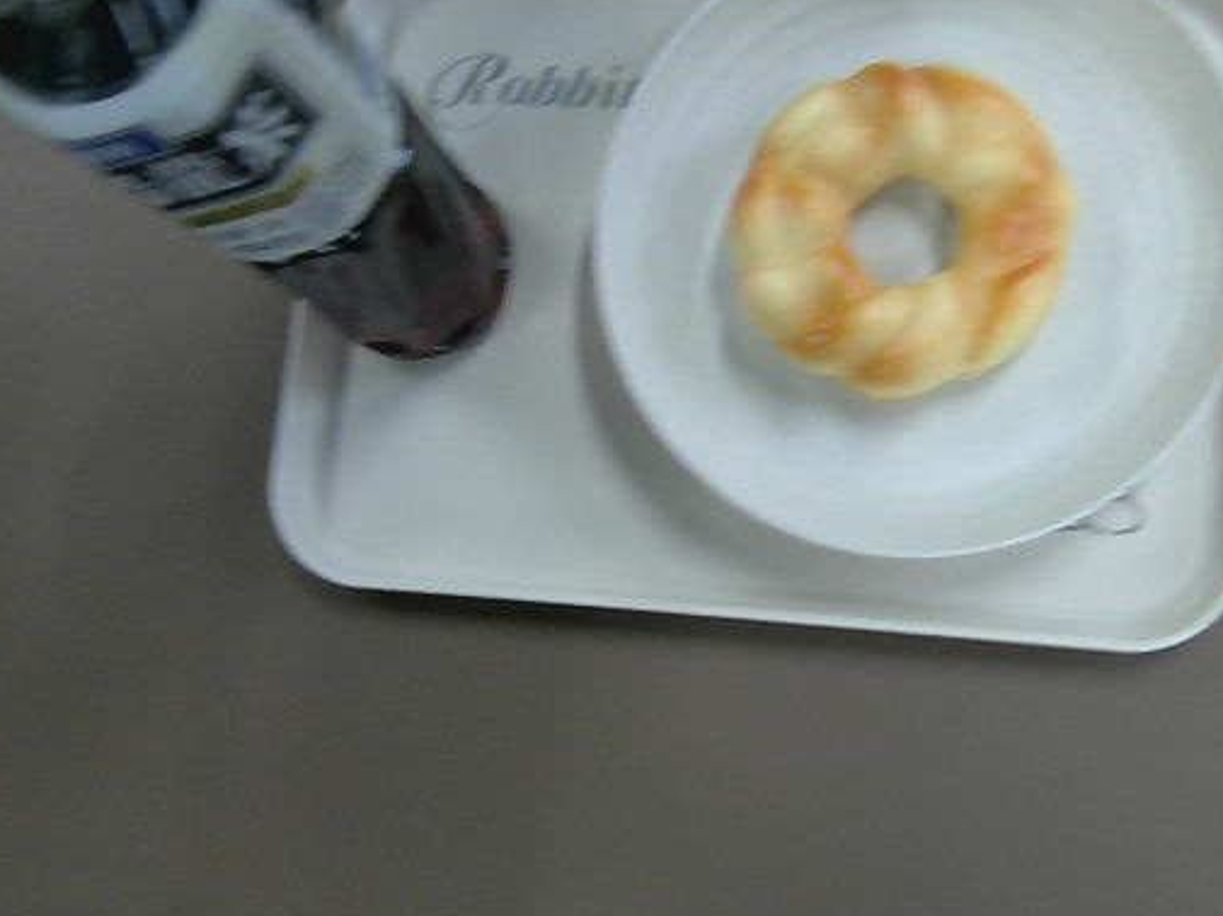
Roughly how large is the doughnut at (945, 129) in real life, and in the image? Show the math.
True size ≈ 10.1 cm
Edges: (838, 377), (971, 73)
Size in the image = √((971 − 838)² + (377 − 73)²) = 332 px
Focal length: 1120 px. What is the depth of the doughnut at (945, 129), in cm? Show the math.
Distance = focal length × true size / size in the image = 1120 × 10.1 / 332 = 34.1 cm
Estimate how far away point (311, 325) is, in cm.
37.2
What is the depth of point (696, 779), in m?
0.35
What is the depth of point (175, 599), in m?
0.37
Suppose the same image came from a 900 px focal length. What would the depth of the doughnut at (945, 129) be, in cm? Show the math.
Distance = focal length × true size / size in the image = 900 × 10.1 / 332 = 27.4 cm
